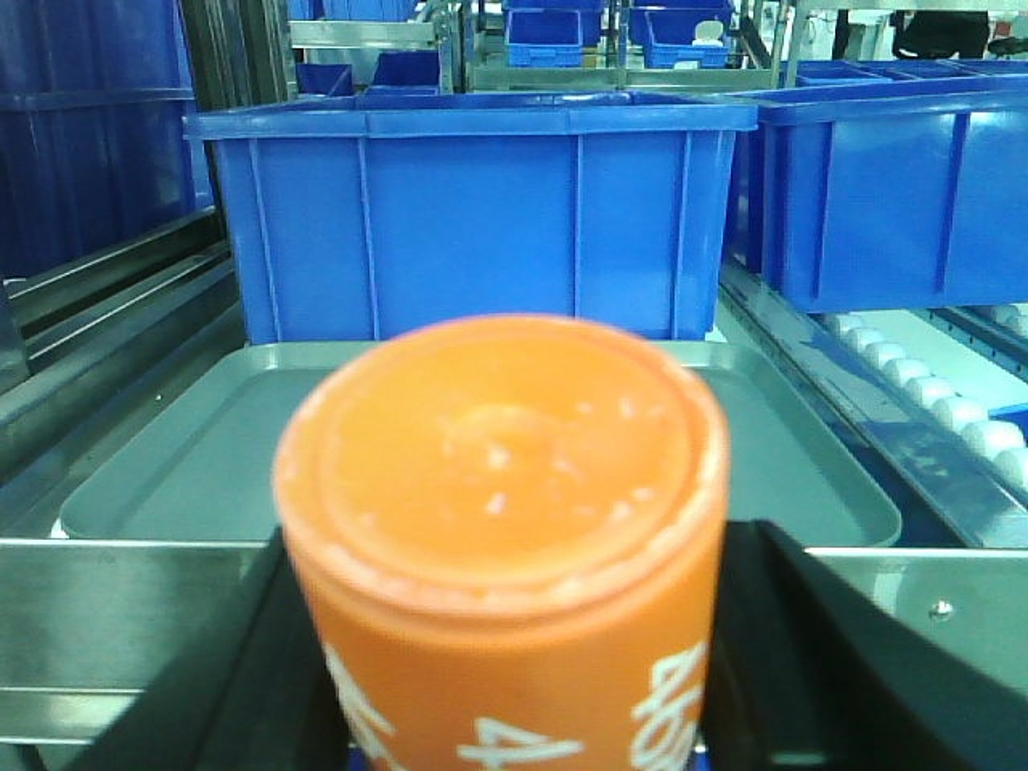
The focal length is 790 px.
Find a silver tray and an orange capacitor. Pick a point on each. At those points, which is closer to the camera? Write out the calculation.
Silver tray: pixel (195, 466), depth ≈ 41.5 cm
Orange capacitor: pixel (501, 514), depth ≈ 7.6 cm
Comparison: 7.6 < 41.5
Closer: orange capacitor
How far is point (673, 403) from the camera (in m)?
0.087
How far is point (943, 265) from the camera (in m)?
0.651
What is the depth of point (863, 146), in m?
0.612
